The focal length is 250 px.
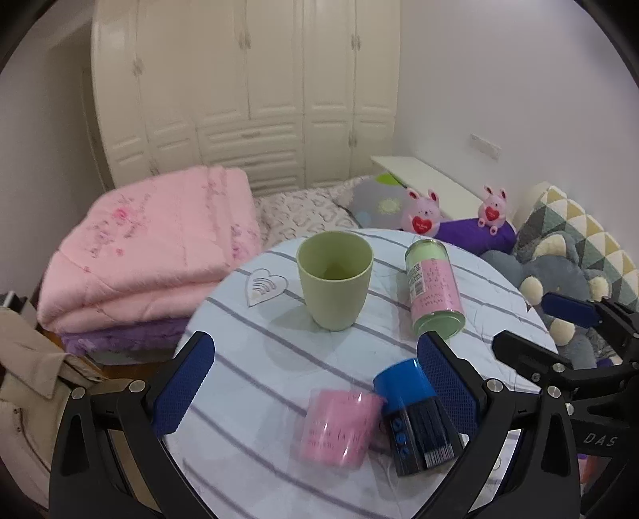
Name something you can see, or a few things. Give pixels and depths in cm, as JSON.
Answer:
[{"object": "pink cup", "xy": [340, 431], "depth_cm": 15.6}, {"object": "table", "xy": [248, 327], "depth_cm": 29.0}]

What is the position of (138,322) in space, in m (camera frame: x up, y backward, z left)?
(-0.196, -0.646, 0.583)

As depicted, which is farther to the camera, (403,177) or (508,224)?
(403,177)

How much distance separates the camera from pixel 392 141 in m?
1.870

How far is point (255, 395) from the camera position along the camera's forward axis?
226 millimetres

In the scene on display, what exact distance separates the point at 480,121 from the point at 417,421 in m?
1.467

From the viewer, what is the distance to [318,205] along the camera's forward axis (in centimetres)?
137.7

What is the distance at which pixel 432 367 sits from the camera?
0.299 ft

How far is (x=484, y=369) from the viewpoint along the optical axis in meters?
0.232

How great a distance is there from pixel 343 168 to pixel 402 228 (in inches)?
56.06

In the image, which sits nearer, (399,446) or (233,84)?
(399,446)

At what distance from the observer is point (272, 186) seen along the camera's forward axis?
186.7 centimetres

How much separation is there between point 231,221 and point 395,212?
0.713 metres

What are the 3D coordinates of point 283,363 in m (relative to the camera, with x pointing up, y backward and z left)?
(-0.111, -0.255, 0.034)

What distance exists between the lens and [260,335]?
0.283m

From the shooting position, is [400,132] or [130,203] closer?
[130,203]

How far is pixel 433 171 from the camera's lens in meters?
1.430

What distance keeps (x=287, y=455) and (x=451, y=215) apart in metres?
1.101
